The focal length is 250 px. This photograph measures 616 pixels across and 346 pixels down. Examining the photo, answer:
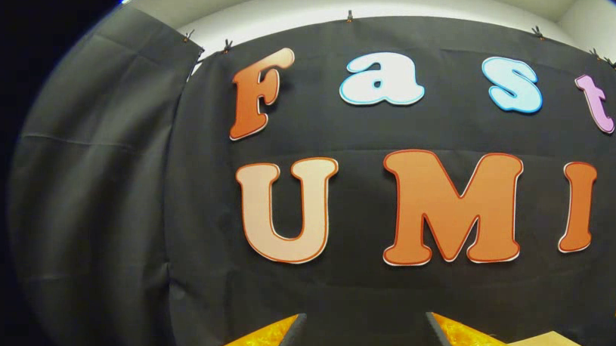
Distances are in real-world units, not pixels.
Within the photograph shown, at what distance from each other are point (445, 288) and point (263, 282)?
53.7cm

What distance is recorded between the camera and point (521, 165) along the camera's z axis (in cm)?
40.8

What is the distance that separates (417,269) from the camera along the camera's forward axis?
0.475m

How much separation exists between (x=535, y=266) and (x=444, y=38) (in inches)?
32.00

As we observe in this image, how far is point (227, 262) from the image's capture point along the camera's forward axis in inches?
28.72

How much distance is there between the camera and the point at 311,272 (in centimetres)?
60.1

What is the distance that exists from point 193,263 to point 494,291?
904mm

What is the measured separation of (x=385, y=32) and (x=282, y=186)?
0.656 meters

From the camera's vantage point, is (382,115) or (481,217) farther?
(382,115)

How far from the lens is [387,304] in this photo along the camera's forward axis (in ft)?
1.634

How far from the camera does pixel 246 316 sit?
0.669 m

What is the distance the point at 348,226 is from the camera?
56.9cm

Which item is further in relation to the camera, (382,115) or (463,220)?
(382,115)

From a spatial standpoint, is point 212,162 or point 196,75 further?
point 196,75

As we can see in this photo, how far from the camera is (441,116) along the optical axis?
51.7 centimetres

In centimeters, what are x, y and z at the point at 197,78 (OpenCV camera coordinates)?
(-51.8, -49.5, 92.2)

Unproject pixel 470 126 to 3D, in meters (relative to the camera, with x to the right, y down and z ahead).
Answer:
(0.383, -0.149, 0.480)
